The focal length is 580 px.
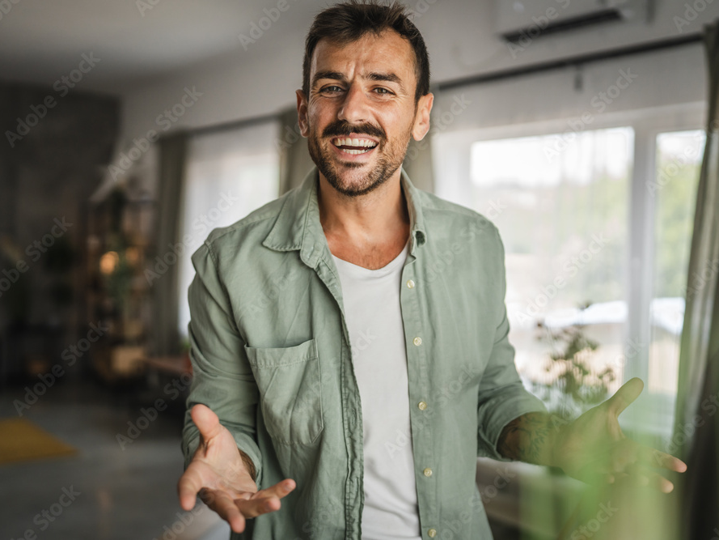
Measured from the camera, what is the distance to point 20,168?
577cm

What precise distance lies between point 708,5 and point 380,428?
2369 mm

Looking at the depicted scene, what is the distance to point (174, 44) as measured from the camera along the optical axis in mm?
4404

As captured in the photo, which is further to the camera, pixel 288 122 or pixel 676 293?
pixel 288 122

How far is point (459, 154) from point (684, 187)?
3.93 ft

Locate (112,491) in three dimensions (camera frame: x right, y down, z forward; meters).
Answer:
(-1.44, 1.30, 3.45)

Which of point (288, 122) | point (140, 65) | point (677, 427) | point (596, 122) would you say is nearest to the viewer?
point (677, 427)

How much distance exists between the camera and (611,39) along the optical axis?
2675mm

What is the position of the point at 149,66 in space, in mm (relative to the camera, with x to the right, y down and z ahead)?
(-1782, -1721, 4984)

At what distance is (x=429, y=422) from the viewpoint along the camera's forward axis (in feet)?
3.53

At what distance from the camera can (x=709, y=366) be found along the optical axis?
7.38ft

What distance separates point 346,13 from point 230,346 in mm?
649

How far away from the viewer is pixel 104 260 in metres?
5.63

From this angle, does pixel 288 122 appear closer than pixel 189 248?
Yes

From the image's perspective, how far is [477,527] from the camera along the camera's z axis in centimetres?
116

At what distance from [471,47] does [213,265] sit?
2537 millimetres

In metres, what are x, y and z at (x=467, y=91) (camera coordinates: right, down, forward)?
(0.59, -0.98, 3.18)

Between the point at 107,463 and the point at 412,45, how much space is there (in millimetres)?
3667

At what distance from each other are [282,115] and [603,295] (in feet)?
8.06

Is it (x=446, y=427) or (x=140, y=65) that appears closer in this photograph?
(x=446, y=427)

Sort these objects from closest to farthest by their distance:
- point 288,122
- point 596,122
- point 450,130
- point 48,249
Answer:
point 596,122, point 450,130, point 288,122, point 48,249

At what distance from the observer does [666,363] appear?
2553 mm

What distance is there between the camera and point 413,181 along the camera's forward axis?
10.8 ft
